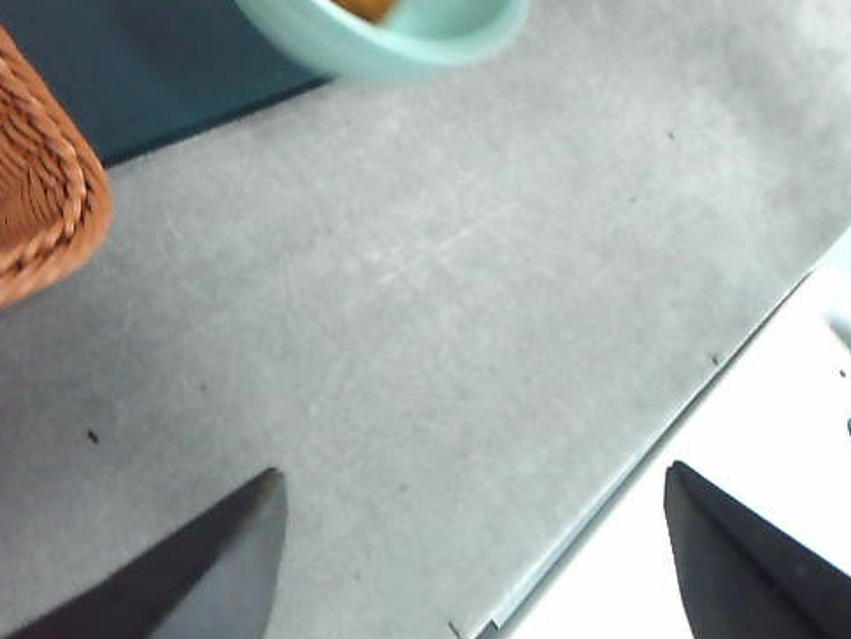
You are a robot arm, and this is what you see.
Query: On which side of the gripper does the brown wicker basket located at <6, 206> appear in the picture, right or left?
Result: left
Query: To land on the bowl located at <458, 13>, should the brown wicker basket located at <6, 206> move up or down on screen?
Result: up
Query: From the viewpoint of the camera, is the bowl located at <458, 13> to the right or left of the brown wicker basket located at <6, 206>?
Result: right
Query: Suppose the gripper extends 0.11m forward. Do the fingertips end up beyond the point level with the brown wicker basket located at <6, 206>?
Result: nope
